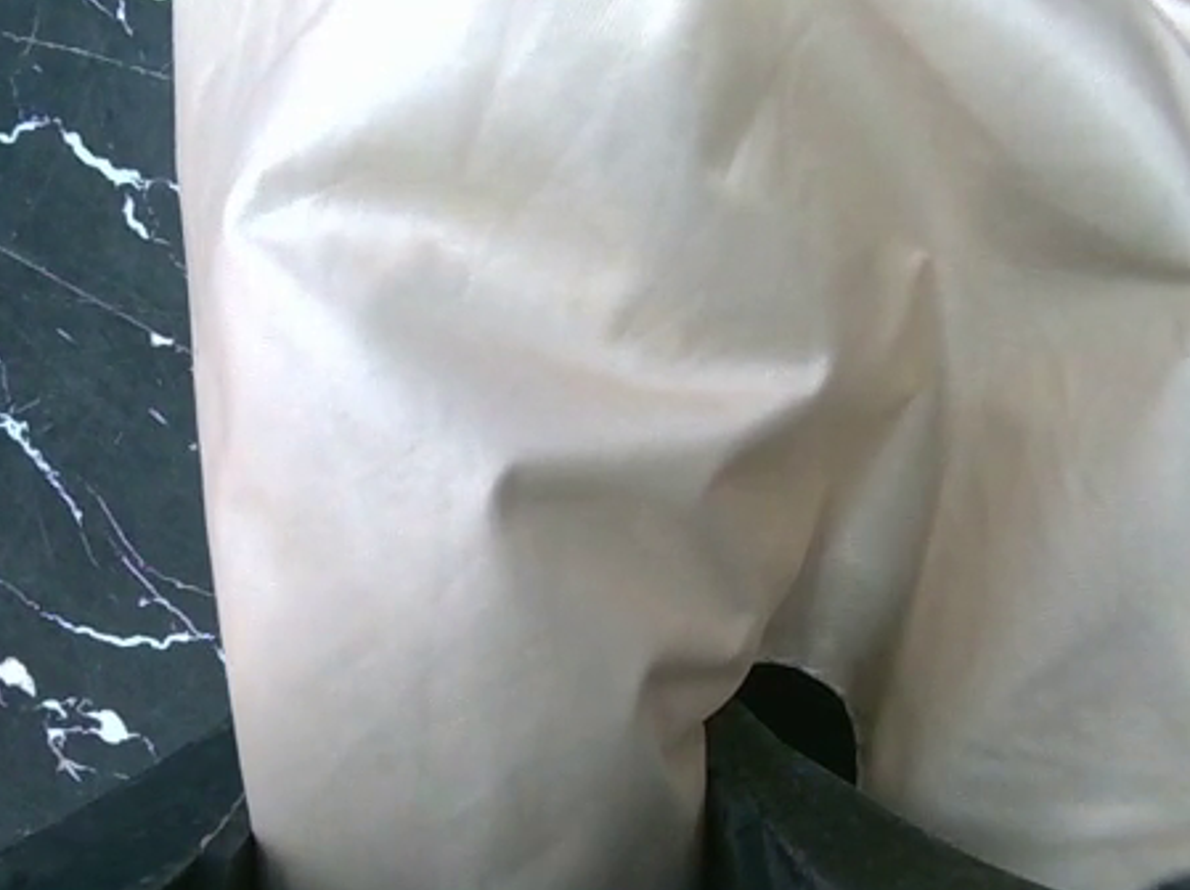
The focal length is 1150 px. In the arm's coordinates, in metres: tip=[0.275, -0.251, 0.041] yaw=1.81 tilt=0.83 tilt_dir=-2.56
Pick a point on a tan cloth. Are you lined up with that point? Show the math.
Tan cloth: pixel (788, 316)
Going straight down, the gripper lands at: (562, 639)
Offset right in the image ≈ 0.041 m
Offset up in the image ≈ 0.041 m
Image right, in the arm's axes = (cos(yaw), sin(yaw)) = (cos(1.81), sin(1.81)) = (-0.237, 0.972)
Image up, in the arm's axes = (-sin(yaw), cos(yaw)) = (-0.972, -0.237)
Move = offset right × image right + offset up × image up = 0.041 × (-0.237, 0.972) + 0.041 × (-0.972, -0.237) = (-0.050, 0.030) m
Target = tip + move = (0.275, -0.251) + (-0.050, 0.030) = (0.225, -0.221) m
Length of the move = √((-0.050)² + 0.030²) = 0.058 m
Lined up (within 0.02 m)? 0.058 ≥ 0.02, so no
